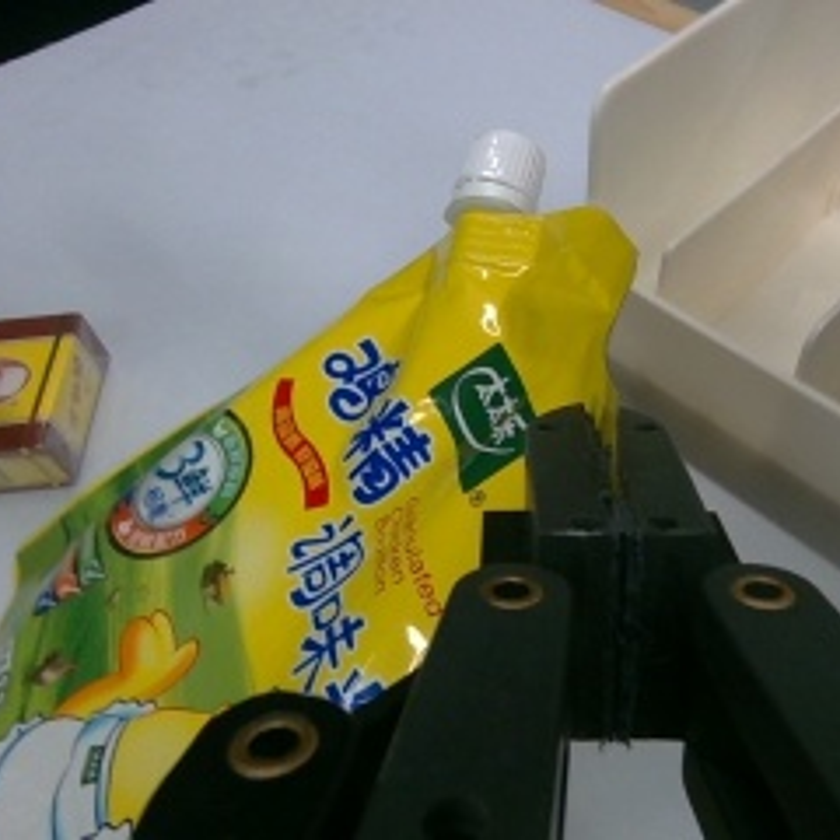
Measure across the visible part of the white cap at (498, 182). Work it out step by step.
True size ~ 1.8 cm
Opposite edges: (463, 171), (536, 195)
Apparent size = sqrt((536 - 463)**2 + (195 - 171)**2) = 77 px
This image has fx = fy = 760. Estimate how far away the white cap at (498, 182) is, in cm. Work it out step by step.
Depth = focal length * true size / apparent size = 760 * 1.8 / 77 = 17.8 cm
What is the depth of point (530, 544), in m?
0.09
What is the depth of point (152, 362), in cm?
28.3
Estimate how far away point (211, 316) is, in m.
0.30
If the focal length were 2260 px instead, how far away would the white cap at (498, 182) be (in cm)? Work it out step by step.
Depth = focal length * true size / apparent size = 2260 * 1.8 / 77 = 52.8 cm
